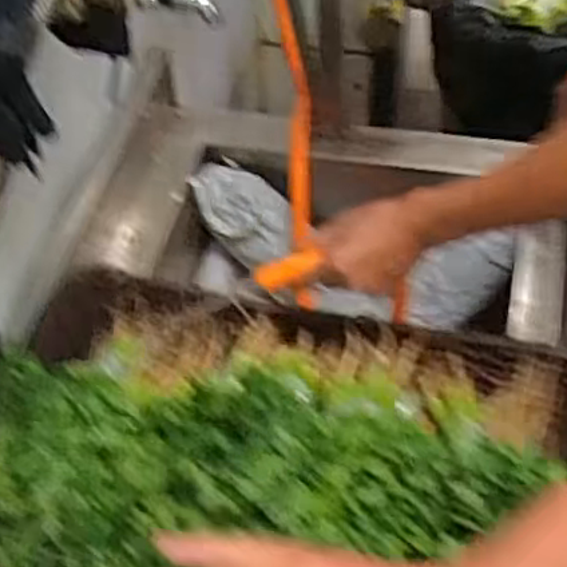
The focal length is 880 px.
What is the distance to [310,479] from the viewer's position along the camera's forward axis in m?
0.710

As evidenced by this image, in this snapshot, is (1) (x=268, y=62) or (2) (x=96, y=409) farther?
(1) (x=268, y=62)

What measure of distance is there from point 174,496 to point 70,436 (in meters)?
0.134

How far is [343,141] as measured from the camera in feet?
4.083

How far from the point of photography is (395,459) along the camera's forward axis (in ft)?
2.399

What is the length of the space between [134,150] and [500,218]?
24.25 inches

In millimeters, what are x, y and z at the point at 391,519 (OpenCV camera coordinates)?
(87, 191, 706)

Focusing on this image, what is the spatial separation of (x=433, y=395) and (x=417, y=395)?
54 mm

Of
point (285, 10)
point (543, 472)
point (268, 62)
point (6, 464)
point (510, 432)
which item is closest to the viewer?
point (543, 472)

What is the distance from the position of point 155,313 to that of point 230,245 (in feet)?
1.038

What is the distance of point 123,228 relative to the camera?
1245 millimetres

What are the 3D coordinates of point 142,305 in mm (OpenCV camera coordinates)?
(-157, 25, 975)

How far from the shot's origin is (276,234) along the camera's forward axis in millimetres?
1267

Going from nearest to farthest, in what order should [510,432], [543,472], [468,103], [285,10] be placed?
[543,472]
[510,432]
[285,10]
[468,103]

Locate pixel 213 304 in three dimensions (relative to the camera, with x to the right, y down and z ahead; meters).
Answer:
(-0.076, 0.023, 0.951)

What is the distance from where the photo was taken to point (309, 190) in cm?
128.3

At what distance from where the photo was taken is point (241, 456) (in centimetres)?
71.7

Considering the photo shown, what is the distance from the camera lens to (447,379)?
918 mm

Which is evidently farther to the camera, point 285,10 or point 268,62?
point 268,62

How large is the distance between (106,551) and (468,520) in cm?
33.5

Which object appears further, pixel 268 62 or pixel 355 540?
pixel 268 62

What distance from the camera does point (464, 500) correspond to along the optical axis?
0.696 meters

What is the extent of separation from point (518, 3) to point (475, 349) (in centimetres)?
74.7
